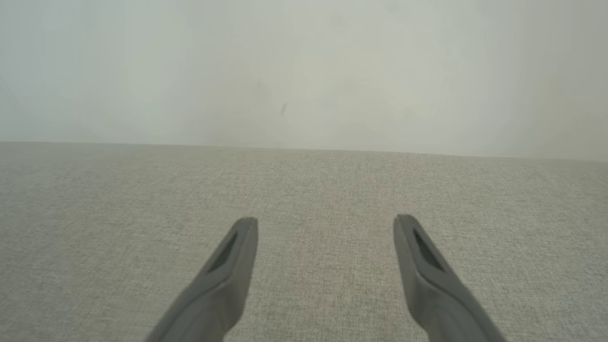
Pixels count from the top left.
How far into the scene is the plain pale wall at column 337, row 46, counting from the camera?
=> The distance from the camera to the plain pale wall at column 337, row 46 is 46.6 cm.
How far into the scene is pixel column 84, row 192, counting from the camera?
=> The distance from the camera to pixel column 84, row 192 is 27.7 cm.
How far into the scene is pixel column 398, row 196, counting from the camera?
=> The distance from the camera to pixel column 398, row 196 is 25.5 cm.
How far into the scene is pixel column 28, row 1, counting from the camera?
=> The distance from the camera to pixel column 28, row 1 is 52.1 cm.
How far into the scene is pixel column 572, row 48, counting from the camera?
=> The distance from the camera to pixel column 572, row 48 is 40.9 cm.
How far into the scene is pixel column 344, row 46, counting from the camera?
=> The distance from the camera to pixel column 344, row 46 is 46.6 cm.
